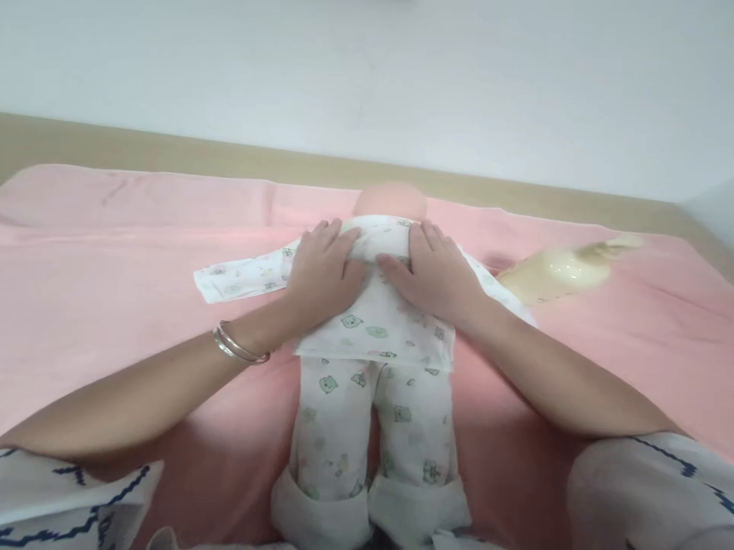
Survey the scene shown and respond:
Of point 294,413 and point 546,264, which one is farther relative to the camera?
point 546,264

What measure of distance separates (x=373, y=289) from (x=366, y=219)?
12.4cm

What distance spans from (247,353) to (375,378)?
0.134 metres

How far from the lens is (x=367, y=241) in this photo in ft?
0.921

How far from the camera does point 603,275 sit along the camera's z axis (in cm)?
26.2

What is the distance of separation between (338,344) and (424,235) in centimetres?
18.9

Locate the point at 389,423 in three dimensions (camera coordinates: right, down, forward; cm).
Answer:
(2.1, 18.8, 23.4)

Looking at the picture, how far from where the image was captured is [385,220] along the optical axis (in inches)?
12.06

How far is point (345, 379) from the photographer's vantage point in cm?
23.3

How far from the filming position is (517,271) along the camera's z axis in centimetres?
31.4

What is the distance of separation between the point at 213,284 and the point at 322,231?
0.535 ft

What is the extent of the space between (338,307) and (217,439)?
203 millimetres

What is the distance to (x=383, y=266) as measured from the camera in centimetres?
26.2

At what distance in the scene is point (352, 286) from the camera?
0.243 meters

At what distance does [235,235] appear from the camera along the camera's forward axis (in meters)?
0.367

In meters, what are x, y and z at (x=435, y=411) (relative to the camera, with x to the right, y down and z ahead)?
(0.064, 0.171, 0.233)

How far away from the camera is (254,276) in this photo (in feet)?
0.990

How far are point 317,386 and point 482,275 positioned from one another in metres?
0.257

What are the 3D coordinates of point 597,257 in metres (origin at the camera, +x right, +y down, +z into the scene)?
(0.227, -0.024, 0.246)
